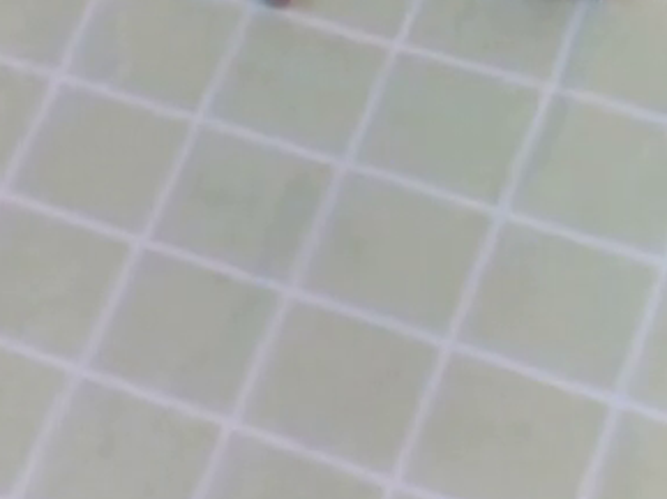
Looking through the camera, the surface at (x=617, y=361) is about 360 millimetres away.
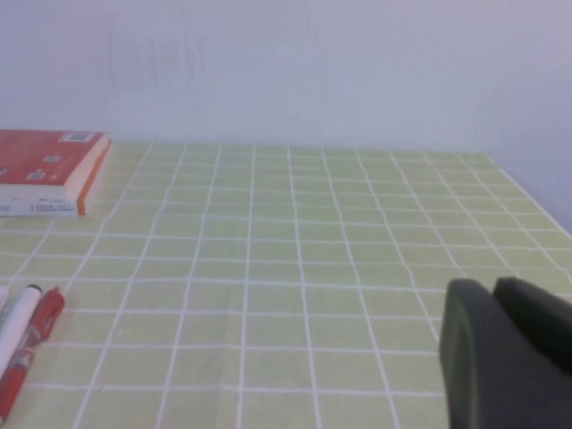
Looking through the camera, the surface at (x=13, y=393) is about 328 millimetres away.
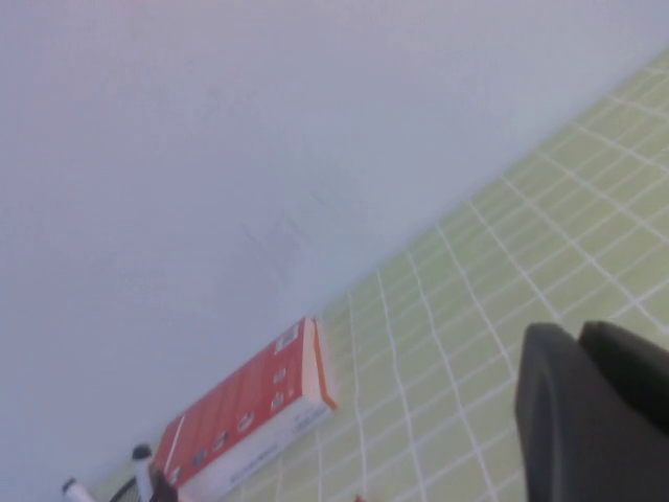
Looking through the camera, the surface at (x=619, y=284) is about 453 millimetres away.
